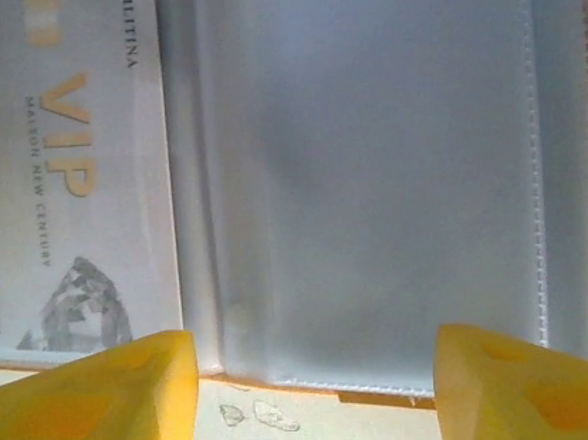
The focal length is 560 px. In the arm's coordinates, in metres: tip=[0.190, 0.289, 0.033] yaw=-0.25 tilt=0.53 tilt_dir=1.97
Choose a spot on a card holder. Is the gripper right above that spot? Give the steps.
Card holder: at (321, 217)
Spot straight below the gripper: (348, 317)
Gap right in the image ≈ -0.004 m
Gap up in the image ≈ 0.021 m
Image right, in the arm's axes = (cos(yaw), sin(yaw)) = (cos(-0.25), sin(-0.25)) = (0.969, -0.247)
Image up, in the arm's axes = (-sin(yaw), cos(yaw)) = (0.247, 0.969)
Move = gap right * image right + gap up * image up = -0.004 * (0.969, -0.247) + 0.021 * (0.247, 0.969) = (0.001, 0.021) m
Goal = tip + move = (0.190, 0.289) + (0.001, 0.021) = (0.191, 0.310) m
Distance to move = sqrt(0.001^2 + 0.021^2) = 0.021 m
Lined up (within 0.02 m)? 0.021 >= 0.02, so no
